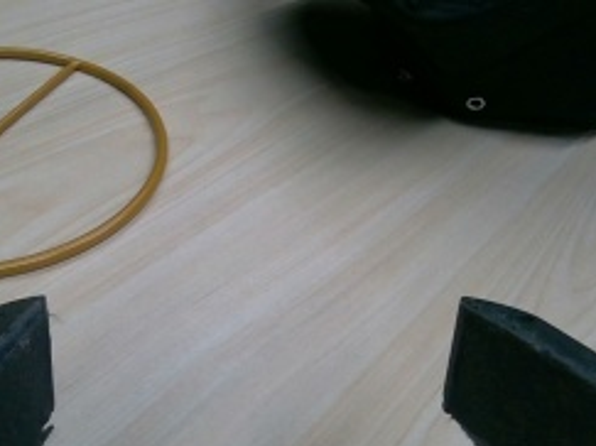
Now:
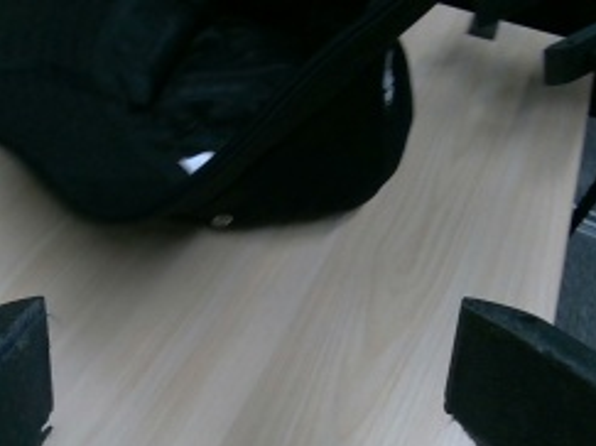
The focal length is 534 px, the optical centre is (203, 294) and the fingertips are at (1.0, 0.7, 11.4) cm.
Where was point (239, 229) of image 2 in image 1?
[479, 125]
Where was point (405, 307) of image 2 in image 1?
out of view
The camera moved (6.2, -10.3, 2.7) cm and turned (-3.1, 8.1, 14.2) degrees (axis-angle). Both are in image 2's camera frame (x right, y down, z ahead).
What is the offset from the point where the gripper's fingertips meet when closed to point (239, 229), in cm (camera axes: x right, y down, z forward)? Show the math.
Same point in image 1: (479, 125)
Lens distortion: small
Without the rotation = (479, 125) rotated by (3.1, -8.1, -14.2) degrees = (344, 51)
Disparity in y = 51 - 229 = -178 px
Pixels from centre = 51 - 294 = -243 px
Depth = (focal length × move down - pixels from centre × move ahead) / disparity = (534 × (-10.3) - (-243) × 2.7) / (-178) = (-5500.2 - (-656.1)) / (-178) = -4844.1 / (-178) = 27.2 cm
Right of the camera = (x - centre x) × depth / focal length = (239 - 203) × 27.2 / 534 = 1.8 cm
Down from the camera = (y - centre y) × depth / focal length = (229 - 294) × 27.2 / 534 = -3.3 cm
Offset = (right, down, depth) - fingertips = (1.8, -3.3, 27.2) - (1.0, 0.7, 11.4) = (0.8, -4.0, 15.8) cm
Would the fingertips close on that exact spot? no
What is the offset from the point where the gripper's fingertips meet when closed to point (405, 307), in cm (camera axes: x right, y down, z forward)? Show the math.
Same point in image 1: out of view, so can't triangulate
Depth ≈ 24.8 cm
Right of the camera = (x - centre x) × depth / focal length = (405 - 203) × 24.8 / 534 = 9.4 cm
Down from the camera = (y - centre y) × depth / focal length = (307 - 294) × 24.8 / 534 = 0.6 cm
Offset = (right, down, depth) - fingertips = (9.4, 0.6, 24.8) - (1.0, 0.7, 11.4) = (8.4, -0.1, 13.4) cm
Would the fingertips close on that exact spot? no
